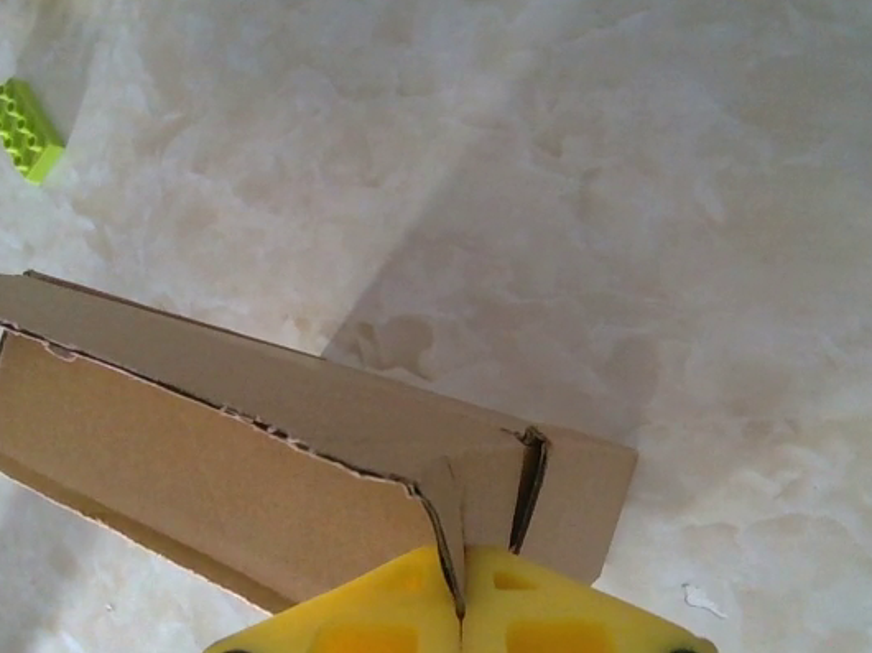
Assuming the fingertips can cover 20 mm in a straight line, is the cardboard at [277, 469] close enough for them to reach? No
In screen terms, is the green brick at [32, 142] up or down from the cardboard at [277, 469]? up
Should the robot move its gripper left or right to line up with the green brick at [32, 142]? left
